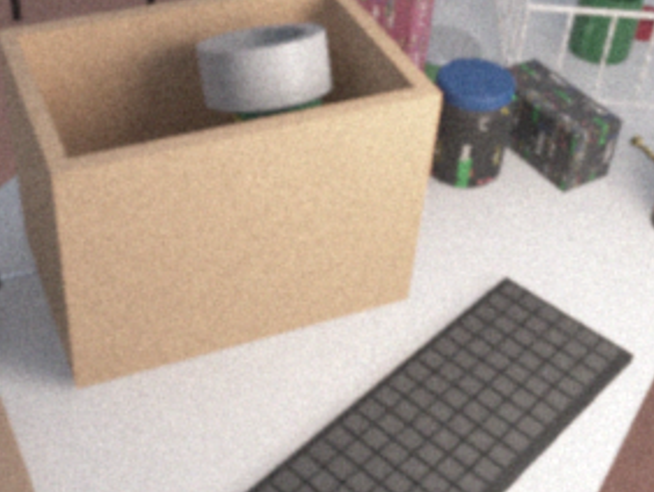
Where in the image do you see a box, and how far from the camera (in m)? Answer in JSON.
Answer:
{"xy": [560, 128], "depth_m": 1.063}

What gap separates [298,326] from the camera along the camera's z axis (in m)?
0.925

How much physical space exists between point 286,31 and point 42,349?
33.6cm

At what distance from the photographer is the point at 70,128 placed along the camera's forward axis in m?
0.921

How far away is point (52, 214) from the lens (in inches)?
29.99

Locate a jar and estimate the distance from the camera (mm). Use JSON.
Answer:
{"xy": [471, 121], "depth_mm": 1026}

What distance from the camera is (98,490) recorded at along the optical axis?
31.26 inches

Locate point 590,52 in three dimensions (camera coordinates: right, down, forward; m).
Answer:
(0.307, -0.227, 1.260)

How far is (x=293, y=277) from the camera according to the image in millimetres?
883

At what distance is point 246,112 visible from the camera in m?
0.875

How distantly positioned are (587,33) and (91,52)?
60.6 centimetres

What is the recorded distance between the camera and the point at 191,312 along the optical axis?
2.817 feet

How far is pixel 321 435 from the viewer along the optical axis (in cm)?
83.0

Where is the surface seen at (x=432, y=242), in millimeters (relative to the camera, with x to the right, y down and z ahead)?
(99, -4, 1025)
